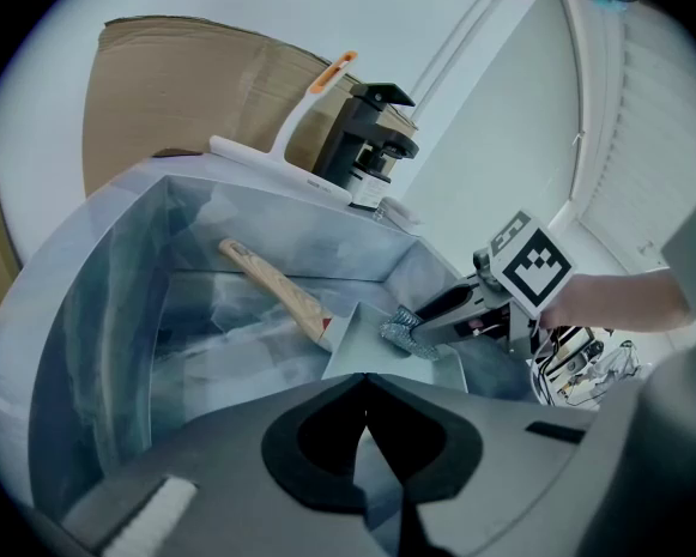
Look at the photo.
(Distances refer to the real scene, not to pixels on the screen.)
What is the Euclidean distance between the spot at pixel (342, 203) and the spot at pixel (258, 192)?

112 millimeters

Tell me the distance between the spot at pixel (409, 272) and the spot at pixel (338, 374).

259 millimeters

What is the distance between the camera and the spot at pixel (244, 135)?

229 millimeters

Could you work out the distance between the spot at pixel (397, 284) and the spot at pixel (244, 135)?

403 millimeters

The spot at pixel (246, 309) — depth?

217 millimeters

